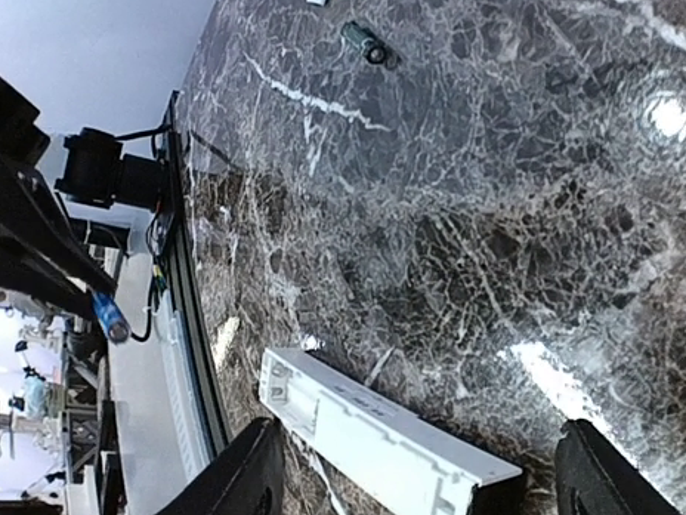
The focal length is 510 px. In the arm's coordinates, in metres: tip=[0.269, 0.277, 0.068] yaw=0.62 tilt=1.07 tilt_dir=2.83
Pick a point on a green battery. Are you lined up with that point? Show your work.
Green battery: at (373, 51)
Spot straight below the gripper: (574, 416)
Gap right in the picture ~ -0.090 m
Gap up in the picture ~ 0.163 m
Picture right, in the arm's axes = (cos(yaw), sin(yaw)) = (cos(0.62), sin(0.62)) = (0.814, 0.581)
Picture up, in the arm's axes = (-sin(yaw), cos(yaw)) = (-0.581, 0.814)
Move = gap right * picture right + gap up * picture up = -0.090 * (0.814, 0.581) + 0.163 * (-0.581, 0.814) = (-0.168, 0.080) m
New position = tip + move = (0.269, 0.277) + (-0.168, 0.080) = (0.101, 0.357) m
Distance to move = sqrt((-0.168)**2 + 0.080**2) = 0.186 m
Lined up (within 0.02 m)? 0.186 >= 0.02, so no
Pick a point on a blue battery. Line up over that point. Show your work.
Blue battery: at (114, 324)
Spot straight below the gripper: (574, 416)
Gap right in the picture ~ -0.118 m
Gap up in the picture ~ 0.025 m
Picture right, in the arm's axes = (cos(yaw), sin(yaw)) = (cos(0.62), sin(0.62)) = (0.814, 0.581)
Picture up, in the arm's axes = (-sin(yaw), cos(yaw)) = (-0.581, 0.814)
Move = gap right * picture right + gap up * picture up = -0.118 * (0.814, 0.581) + 0.025 * (-0.581, 0.814) = (-0.111, -0.048) m
New position = tip + move = (0.269, 0.277) + (-0.111, -0.048) = (0.158, 0.229) m
Distance to move = sqrt((-0.111)**2 + (-0.048)**2) = 0.121 m
Lined up to begin with (within 0.02 m)? 0.121 >= 0.02, so no
